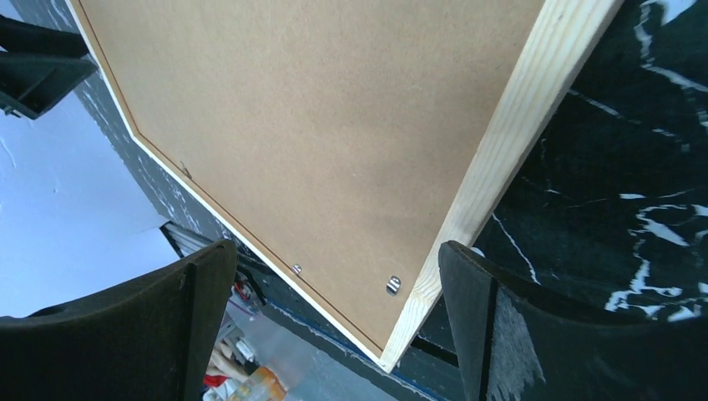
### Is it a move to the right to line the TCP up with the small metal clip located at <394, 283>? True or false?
true

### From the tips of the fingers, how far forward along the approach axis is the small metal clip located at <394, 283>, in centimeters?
3

